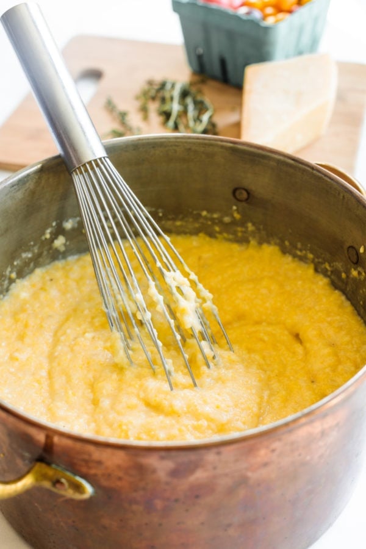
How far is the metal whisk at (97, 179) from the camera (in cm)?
63.4
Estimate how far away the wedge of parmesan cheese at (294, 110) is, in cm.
86.4
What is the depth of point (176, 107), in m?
0.909
